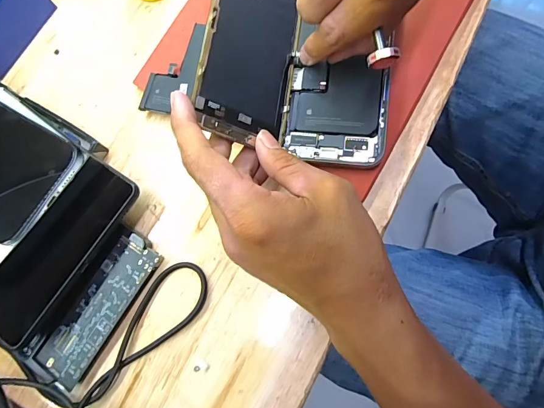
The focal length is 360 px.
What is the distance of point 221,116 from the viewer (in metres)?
0.212

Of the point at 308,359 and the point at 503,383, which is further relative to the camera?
the point at 503,383

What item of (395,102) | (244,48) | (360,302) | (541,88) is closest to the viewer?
(360,302)

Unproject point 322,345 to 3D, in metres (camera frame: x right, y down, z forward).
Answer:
(0.030, 0.086, 0.227)

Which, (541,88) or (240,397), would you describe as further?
(541,88)

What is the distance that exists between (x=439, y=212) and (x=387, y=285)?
864mm

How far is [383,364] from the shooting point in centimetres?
19.0

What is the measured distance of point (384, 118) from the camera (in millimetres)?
237

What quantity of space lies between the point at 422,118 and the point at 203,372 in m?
0.220

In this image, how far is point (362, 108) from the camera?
237mm

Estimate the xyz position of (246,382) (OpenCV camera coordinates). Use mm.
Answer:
(-16, 109, 228)

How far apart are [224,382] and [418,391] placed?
0.111 m

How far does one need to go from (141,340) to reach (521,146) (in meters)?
0.417

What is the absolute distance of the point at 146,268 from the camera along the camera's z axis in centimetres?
24.0

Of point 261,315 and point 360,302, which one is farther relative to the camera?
point 261,315

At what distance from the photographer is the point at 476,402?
0.195 m

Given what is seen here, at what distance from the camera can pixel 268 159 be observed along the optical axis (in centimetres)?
21.2

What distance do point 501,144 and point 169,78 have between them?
14.35 inches

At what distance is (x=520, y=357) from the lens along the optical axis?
0.327 metres

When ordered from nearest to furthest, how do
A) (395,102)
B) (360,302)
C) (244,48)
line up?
(360,302), (244,48), (395,102)

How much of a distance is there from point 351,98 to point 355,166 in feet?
0.152

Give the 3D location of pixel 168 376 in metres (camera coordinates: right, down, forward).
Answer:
(-0.066, 0.109, 0.234)

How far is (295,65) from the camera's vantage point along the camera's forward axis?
0.817 feet
